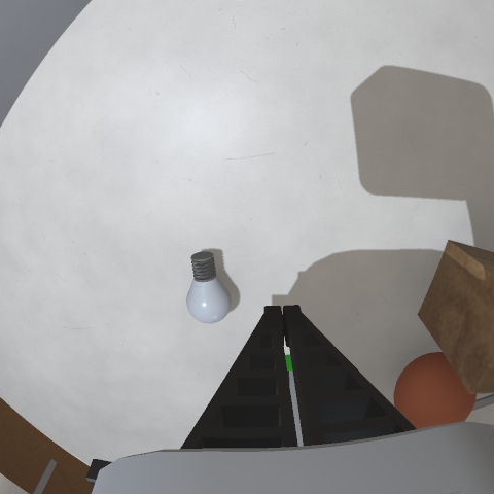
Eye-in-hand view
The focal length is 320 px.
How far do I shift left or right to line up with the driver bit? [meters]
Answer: 0.194 right
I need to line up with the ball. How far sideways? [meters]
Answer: 0.091 right
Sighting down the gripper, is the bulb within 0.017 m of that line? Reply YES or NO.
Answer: NO
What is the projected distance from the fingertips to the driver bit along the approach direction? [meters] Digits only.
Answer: 0.037
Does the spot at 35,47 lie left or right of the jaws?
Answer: left
